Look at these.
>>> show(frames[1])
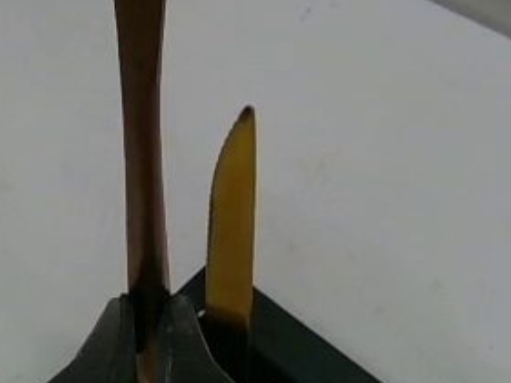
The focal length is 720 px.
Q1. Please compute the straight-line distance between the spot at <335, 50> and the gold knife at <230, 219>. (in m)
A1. The distance from the spot at <335, 50> to the gold knife at <230, 219> is 0.304 metres.

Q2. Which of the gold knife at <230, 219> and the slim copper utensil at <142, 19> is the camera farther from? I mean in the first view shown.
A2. Measured from the camera, the farther of the gold knife at <230, 219> and the slim copper utensil at <142, 19> is the gold knife.

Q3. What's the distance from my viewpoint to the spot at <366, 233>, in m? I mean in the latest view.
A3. The depth of the spot at <366, 233> is 0.390 metres.

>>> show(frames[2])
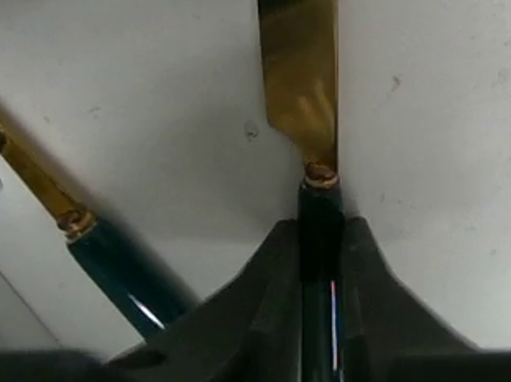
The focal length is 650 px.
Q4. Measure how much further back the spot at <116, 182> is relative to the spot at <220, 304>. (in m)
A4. The extra depth of the spot at <116, 182> over the spot at <220, 304> is 0.055 metres.

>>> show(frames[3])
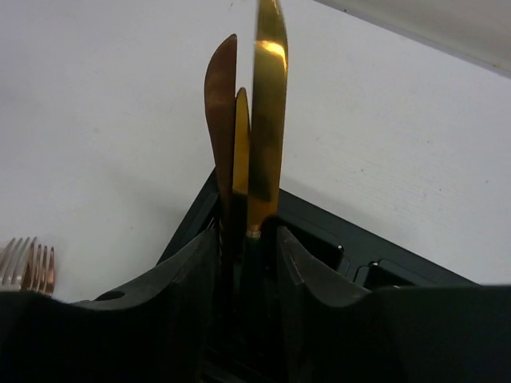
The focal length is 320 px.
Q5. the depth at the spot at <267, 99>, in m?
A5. From the look of it, the spot at <267, 99> is 0.114 metres from the camera.

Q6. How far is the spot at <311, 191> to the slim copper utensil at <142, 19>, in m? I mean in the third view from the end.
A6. distance from the spot at <311, 191> to the slim copper utensil at <142, 19> is roughly 0.296 metres

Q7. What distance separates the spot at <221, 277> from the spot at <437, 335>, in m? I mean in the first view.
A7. The spot at <221, 277> and the spot at <437, 335> are 0.194 metres apart.

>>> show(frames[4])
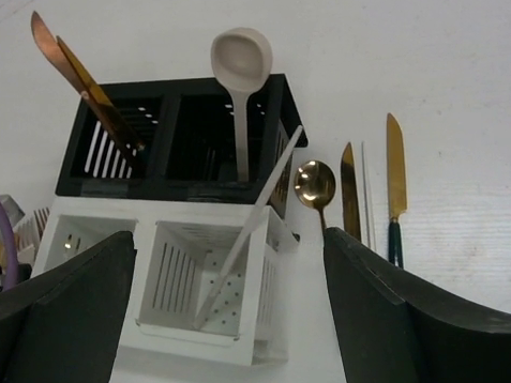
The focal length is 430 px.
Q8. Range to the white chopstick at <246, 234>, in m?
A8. From the viewpoint of this photo, the white chopstick at <246, 234> is 0.294 metres away.

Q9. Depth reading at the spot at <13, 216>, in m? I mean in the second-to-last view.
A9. The distance between the lens and the spot at <13, 216> is 0.288 metres.

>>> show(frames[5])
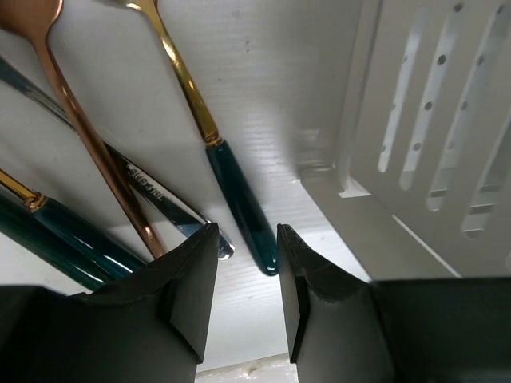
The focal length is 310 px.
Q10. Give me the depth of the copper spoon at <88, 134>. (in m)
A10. The copper spoon at <88, 134> has a depth from the camera of 0.121 metres.

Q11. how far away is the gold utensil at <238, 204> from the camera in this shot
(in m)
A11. The estimated depth of the gold utensil at <238, 204> from the camera is 0.154 metres.

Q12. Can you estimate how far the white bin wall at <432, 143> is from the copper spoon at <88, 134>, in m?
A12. The distance separating the copper spoon at <88, 134> and the white bin wall at <432, 143> is roughly 0.120 metres.

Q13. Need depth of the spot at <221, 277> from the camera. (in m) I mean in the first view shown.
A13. From the lens, the spot at <221, 277> is about 0.196 metres away.

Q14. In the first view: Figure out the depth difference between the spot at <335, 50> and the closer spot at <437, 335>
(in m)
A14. The additional distance from the camera to the spot at <335, 50>, beyond the spot at <437, 335>, is 0.118 metres.

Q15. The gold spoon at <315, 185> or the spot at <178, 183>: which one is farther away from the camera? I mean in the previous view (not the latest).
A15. Comparing how far the gold spoon at <315, 185> and the spot at <178, 183> are from the camera, the farther is the gold spoon at <315, 185>.

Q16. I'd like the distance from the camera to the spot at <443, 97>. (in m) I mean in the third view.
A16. Along the camera's viewing axis, the spot at <443, 97> is 0.380 metres out.

